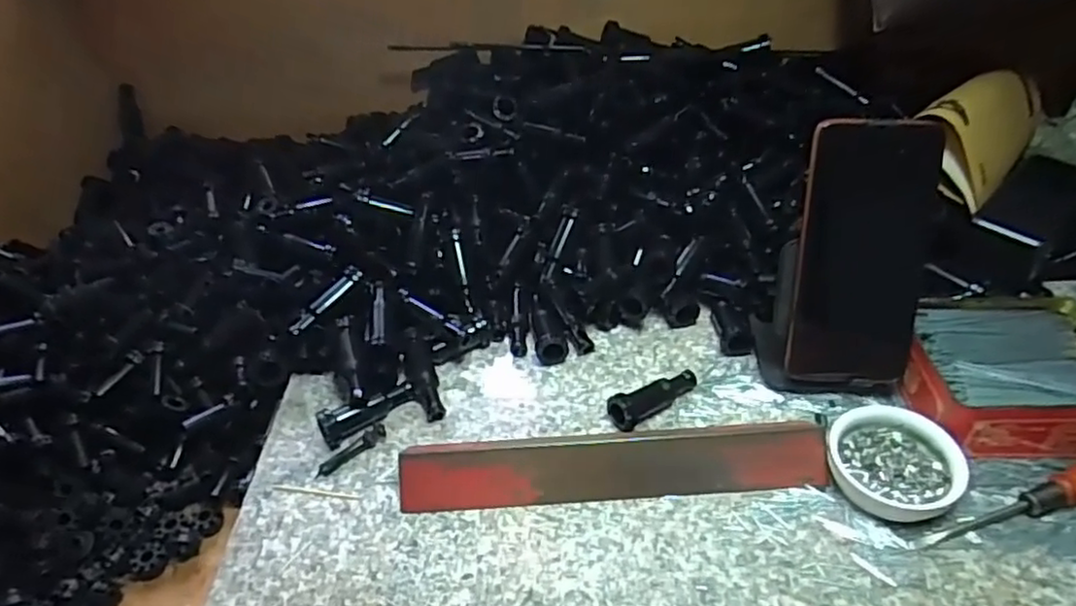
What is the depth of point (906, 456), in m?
0.392
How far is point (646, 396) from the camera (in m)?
0.450
